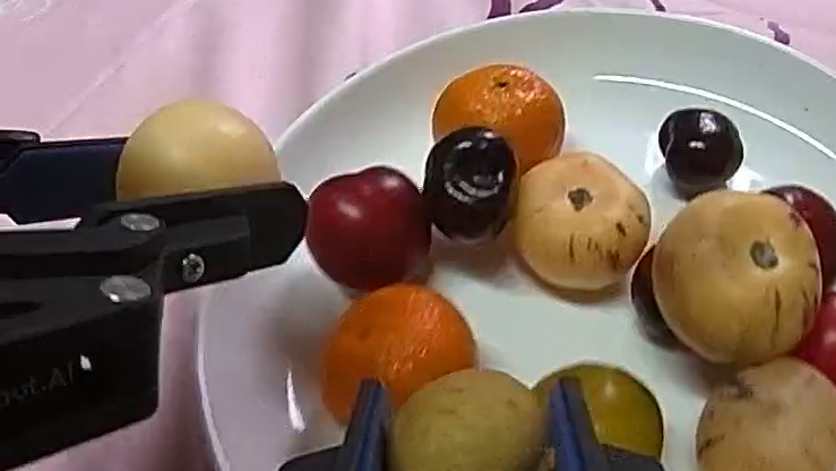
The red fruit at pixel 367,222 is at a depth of 8.2in.
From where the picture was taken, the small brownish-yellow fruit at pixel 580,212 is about 8.2in away.
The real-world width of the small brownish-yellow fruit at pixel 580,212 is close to 1.6in.
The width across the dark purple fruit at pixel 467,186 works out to 1.0in.
